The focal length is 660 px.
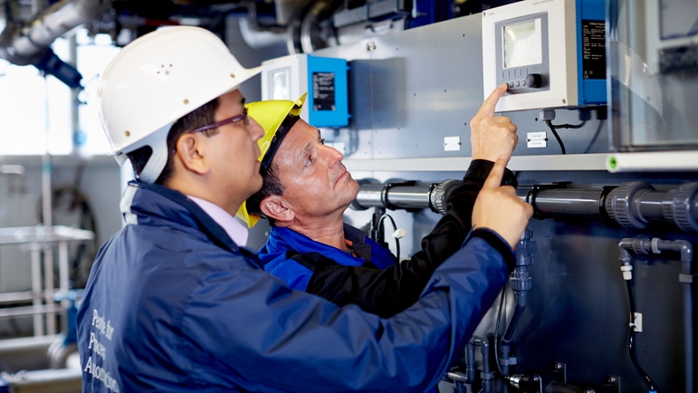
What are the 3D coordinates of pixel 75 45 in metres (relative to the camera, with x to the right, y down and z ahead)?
(-2.38, -1.31, 5.77)

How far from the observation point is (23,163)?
566 cm

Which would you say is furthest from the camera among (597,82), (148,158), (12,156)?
(12,156)

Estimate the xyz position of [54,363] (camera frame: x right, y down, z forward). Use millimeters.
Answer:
(-1733, 984, 3895)

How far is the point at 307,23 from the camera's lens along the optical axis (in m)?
2.85

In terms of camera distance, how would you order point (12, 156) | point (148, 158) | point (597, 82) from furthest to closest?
point (12, 156) → point (597, 82) → point (148, 158)

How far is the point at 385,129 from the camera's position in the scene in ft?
7.34

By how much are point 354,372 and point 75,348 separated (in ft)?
11.5

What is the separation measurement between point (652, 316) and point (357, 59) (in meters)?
1.33

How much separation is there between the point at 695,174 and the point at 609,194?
166mm

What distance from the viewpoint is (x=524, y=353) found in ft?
5.74

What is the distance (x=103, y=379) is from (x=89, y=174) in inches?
208

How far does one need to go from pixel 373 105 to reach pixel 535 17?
875 mm

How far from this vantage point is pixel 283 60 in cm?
232

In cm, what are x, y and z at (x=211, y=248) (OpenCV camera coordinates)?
(-21, 8, 101)

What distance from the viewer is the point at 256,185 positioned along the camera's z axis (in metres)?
1.17

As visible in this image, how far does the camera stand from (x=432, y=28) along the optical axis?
1.99m

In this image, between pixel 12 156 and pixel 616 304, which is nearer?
pixel 616 304

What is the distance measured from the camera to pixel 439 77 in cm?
198

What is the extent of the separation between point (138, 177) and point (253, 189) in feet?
0.67

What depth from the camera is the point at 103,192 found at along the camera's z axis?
6.03m

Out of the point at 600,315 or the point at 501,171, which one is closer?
the point at 501,171
